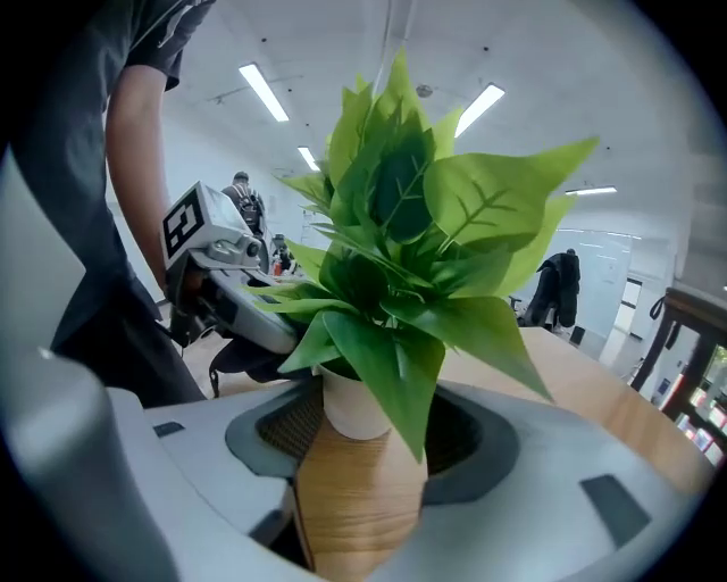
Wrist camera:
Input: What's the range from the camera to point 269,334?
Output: Roughly 13.2 cm
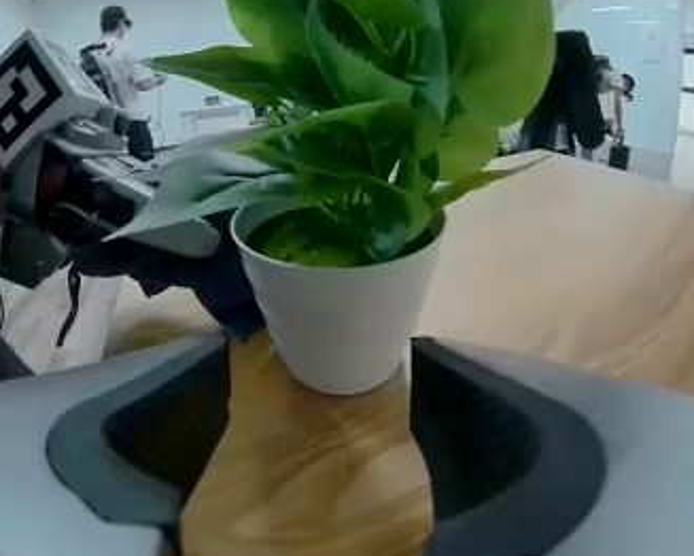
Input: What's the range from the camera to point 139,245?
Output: Roughly 18.6 cm
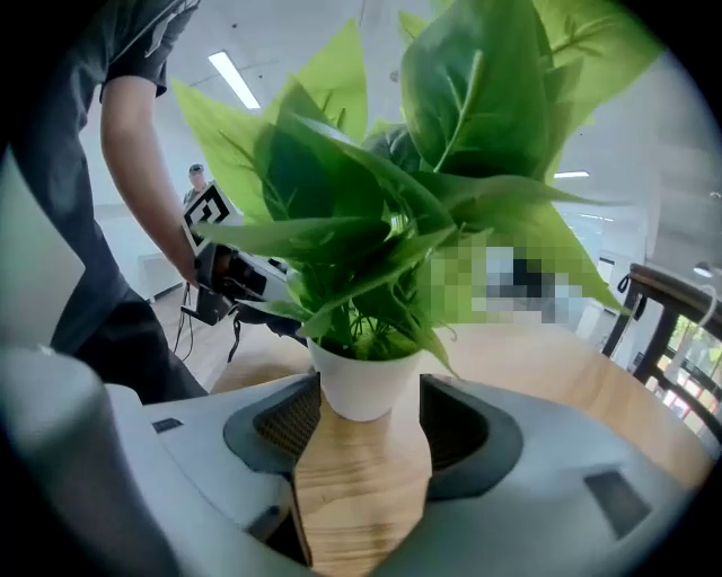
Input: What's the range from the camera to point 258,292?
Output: Roughly 16.9 cm
